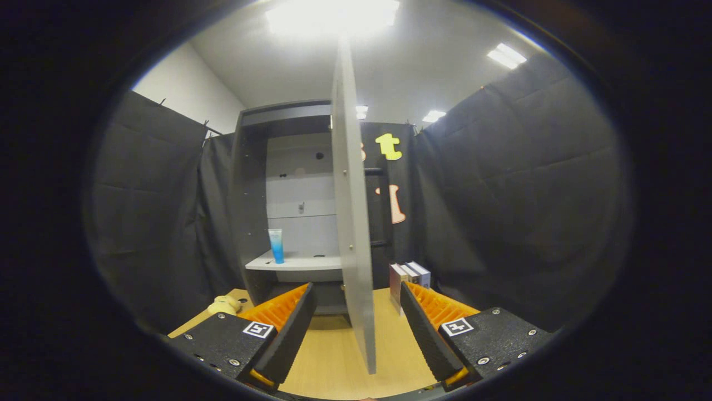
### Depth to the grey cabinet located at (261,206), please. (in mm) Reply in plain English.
Roughly 694 mm from the viewpoint.

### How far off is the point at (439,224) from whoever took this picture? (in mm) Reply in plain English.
That's 1143 mm.

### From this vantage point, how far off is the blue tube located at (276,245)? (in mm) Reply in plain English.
Approximately 530 mm.

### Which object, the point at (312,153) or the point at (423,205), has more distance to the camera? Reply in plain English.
The point at (423,205) sits farther back.

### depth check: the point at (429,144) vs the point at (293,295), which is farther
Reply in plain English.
The point at (429,144) is farther.

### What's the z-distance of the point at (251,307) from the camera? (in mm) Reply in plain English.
576 mm.

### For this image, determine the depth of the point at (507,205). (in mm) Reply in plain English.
Looks like 622 mm.

